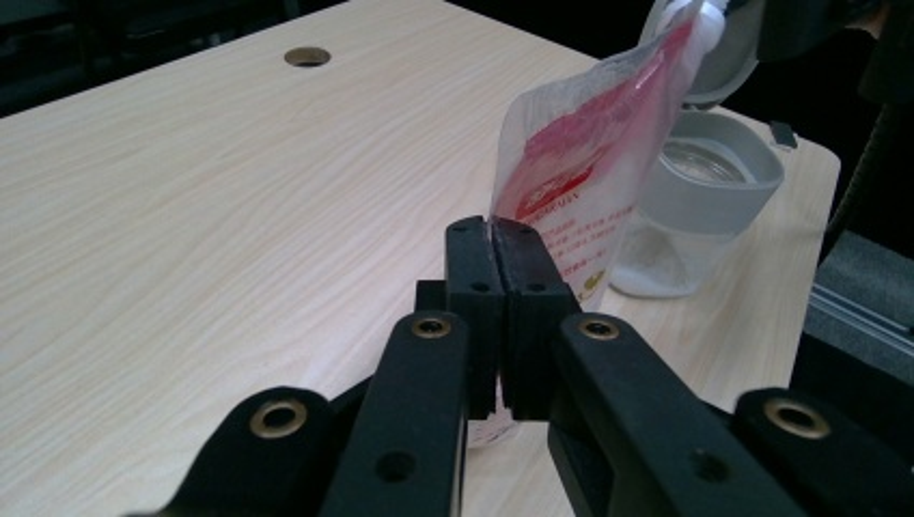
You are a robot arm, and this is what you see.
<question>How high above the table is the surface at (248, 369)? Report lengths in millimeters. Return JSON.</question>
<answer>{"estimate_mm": 0}</answer>
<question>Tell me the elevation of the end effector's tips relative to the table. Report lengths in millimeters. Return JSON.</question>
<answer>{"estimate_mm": 162}</answer>
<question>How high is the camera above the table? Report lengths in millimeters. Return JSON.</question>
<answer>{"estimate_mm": 245}</answer>
